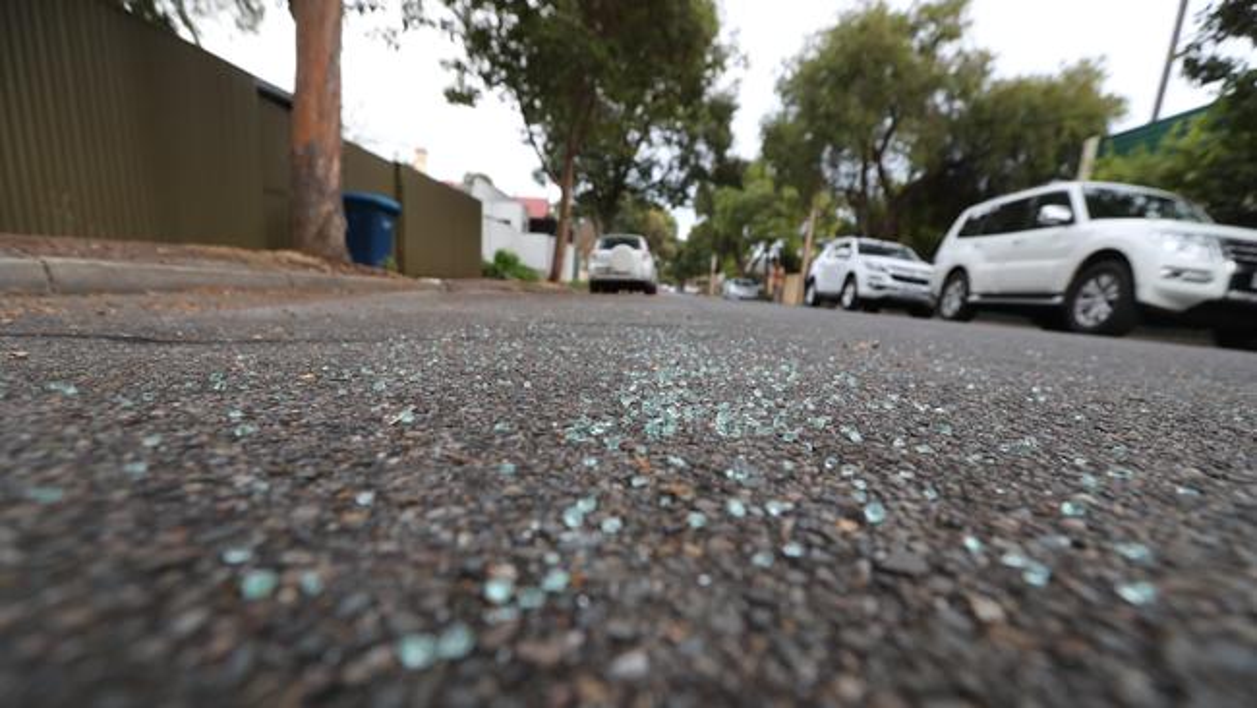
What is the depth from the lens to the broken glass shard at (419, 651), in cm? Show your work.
Edge pixels: (397, 651), (435, 651)
True size across the line of sight ≈ 3.1 cm
Apparent size = 435 - 397 = 38 px
Focal length ≈ 520 px
Depth = focal length × true size / apparent size = 520 × 3.1 / 38 = 42.4 cm
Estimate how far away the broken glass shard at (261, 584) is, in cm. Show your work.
Edge pixels: (240, 584), (277, 584)
True size across the line of sight ≈ 3.5 cm
Apparent size = 277 - 240 = 37 px
Depth = focal length × true size / apparent size = 520 × 3.5 / 37 = 49.2 cm
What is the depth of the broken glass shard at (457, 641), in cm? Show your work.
Edge pixels: (438, 641), (474, 641)
True size across the line of sight ≈ 3.1 cm
Apparent size = 474 - 438 = 36 px
Depth = focal length × true size / apparent size = 520 × 3.1 / 36 = 44.8 cm
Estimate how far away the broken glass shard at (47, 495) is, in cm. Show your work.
Edge pixels: (26, 494), (64, 494)
True size across the line of sight ≈ 4.4 cm
Apparent size = 64 - 26 = 38 px
Depth = focal length × true size / apparent size = 520 × 4.4 / 38 = 60.2 cm
